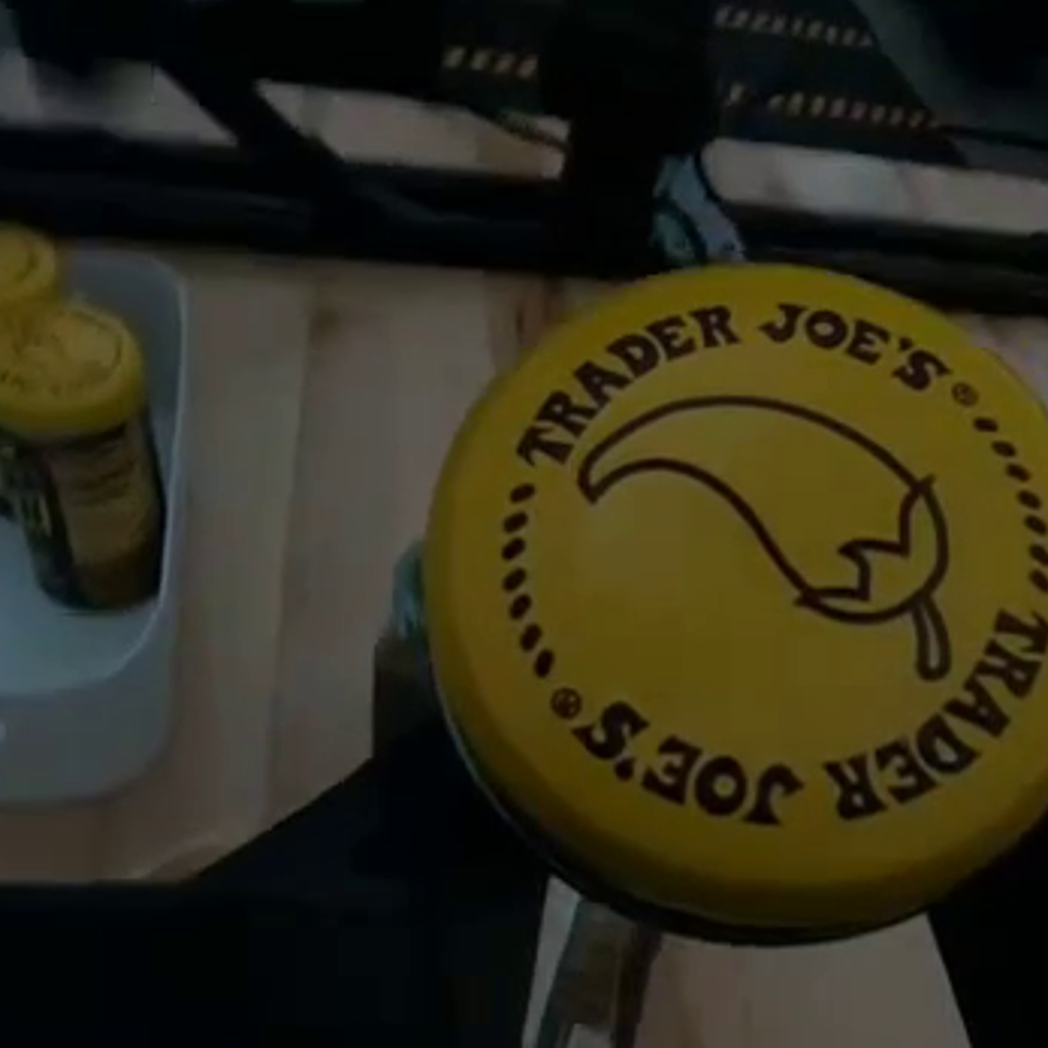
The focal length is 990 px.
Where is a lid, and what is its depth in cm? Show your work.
Location: (771, 596)
Opposite edges: (529, 360), (1010, 841)
Apparent size = sqrt((1010 - 529)^2 + (841 - 360)^2) = 680 px
Real size: about 4.7 cm
Distance = focal length * real size / apparent size = 990 * 4.7 / 680 = 6.8 cm
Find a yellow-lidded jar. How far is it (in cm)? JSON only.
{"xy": [52, 369], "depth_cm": 30.0}
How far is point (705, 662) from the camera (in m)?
0.07
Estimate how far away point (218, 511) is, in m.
0.42
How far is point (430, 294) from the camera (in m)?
0.55
